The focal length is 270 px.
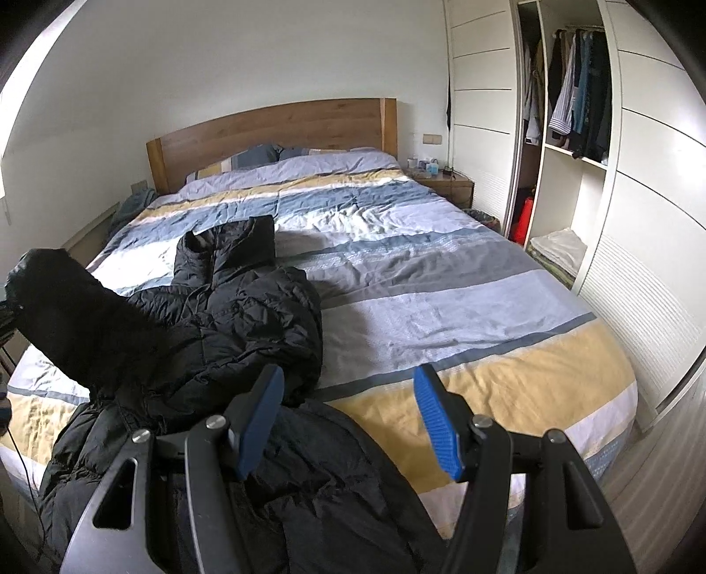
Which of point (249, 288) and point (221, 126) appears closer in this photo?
point (249, 288)

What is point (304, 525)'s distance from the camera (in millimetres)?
177

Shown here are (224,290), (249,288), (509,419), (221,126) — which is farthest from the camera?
(221,126)

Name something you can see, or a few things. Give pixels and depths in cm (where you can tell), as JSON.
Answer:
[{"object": "nightstand", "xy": [446, 183], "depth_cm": 167.0}, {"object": "black jacket", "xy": [230, 309], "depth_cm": 39.0}, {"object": "wooden headboard", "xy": [274, 128], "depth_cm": 153.7}, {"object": "bed", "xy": [441, 283], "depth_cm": 56.1}, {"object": "striped duvet", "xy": [397, 247], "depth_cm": 69.3}, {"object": "white fitted wardrobe", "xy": [640, 221]}]

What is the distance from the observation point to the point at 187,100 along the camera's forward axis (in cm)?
126.7

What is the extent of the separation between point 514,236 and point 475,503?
1.867 meters

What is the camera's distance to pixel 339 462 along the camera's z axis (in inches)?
9.49

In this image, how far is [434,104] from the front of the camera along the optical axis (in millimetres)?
1623

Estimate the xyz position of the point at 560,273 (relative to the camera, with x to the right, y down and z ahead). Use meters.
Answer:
(1.182, -0.132, 1.166)

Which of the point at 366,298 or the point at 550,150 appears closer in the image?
the point at 366,298

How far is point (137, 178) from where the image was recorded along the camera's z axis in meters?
1.481

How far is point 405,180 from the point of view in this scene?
125.1 cm

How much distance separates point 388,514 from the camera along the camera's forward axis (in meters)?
0.189

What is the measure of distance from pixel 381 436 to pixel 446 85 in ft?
7.566

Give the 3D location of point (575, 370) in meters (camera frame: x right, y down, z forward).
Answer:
(0.402, 0.128, 0.340)

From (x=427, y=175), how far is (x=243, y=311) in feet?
5.748

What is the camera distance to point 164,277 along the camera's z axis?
2.182 ft

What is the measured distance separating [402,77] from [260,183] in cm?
131.2
